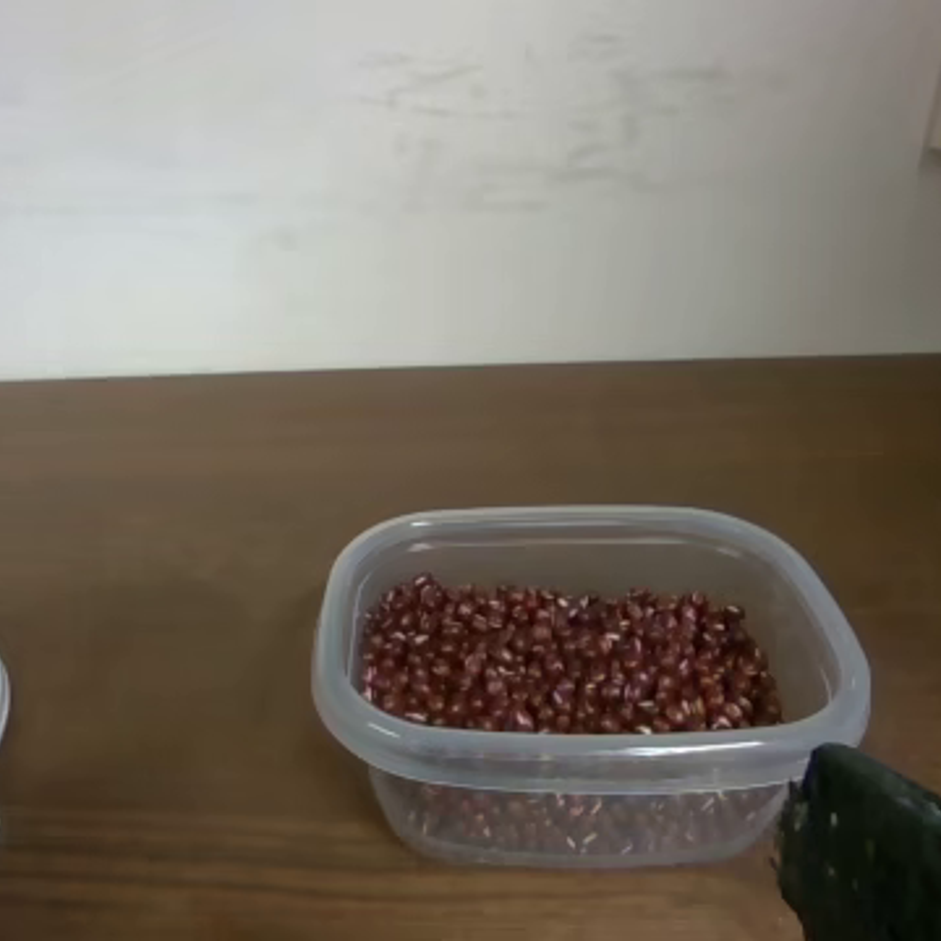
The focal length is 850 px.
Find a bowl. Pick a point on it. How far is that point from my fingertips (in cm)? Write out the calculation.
Where the fingertips would meet: at (390, 781), depth ≈ 9.5 cm
Bowl: at (571, 801), depth ≈ 23.1 cm
Forward = object depth - fingertip depth = 23.1 - 9.5 = 13.6 cm
Right of the fingertips ≈ 4.9 cm
Down from the fingertips ≈ 5.6 cm
Total distance = √(forward² + right² + down²) = √(13.6² + 4.9² + 5.6²) = 15.5 cm
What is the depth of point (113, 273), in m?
0.600
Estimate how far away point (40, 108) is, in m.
0.548
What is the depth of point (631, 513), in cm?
31.1
